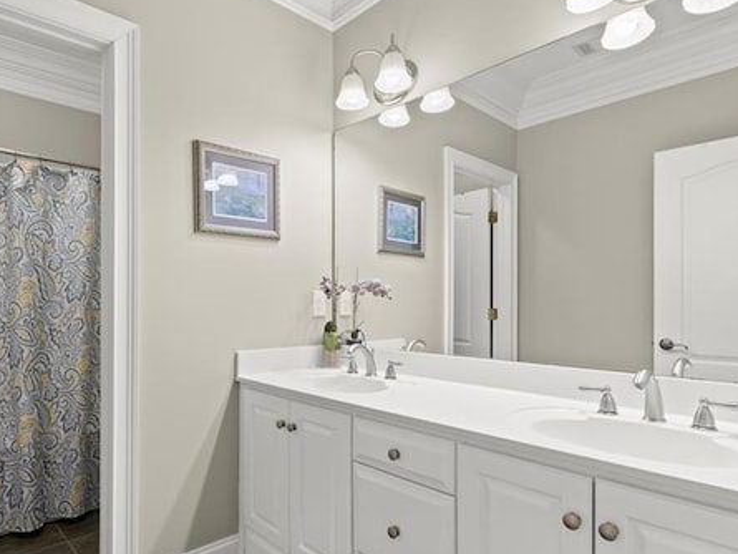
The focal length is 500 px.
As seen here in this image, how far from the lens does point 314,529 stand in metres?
1.62

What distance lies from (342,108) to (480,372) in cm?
132

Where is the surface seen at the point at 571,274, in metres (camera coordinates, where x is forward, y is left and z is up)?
(1.71, -0.64, 0.00)

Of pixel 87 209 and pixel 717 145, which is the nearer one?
pixel 717 145

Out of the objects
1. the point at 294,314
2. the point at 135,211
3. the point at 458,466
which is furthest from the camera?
the point at 294,314

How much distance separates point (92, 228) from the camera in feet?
8.50

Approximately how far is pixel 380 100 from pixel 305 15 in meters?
0.56

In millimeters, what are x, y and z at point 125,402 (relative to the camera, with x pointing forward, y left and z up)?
(1653, 860, -440)

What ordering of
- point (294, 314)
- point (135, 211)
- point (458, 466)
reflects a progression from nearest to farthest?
point (458, 466)
point (135, 211)
point (294, 314)

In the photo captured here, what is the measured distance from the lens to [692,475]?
3.17 ft

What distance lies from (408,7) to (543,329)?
141 centimetres

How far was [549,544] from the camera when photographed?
1.10m

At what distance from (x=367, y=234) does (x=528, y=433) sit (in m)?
1.28

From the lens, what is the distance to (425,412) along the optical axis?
142 cm

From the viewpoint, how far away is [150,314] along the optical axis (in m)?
1.74

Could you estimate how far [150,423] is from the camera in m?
1.73

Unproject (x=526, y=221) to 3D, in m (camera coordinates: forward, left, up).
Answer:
(1.83, -0.53, 0.19)

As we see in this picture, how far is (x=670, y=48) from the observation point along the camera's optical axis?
154 cm

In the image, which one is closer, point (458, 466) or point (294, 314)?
point (458, 466)

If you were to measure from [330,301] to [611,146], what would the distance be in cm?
128

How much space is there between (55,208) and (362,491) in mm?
2146

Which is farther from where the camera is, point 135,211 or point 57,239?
point 57,239

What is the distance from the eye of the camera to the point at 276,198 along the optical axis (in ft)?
7.05
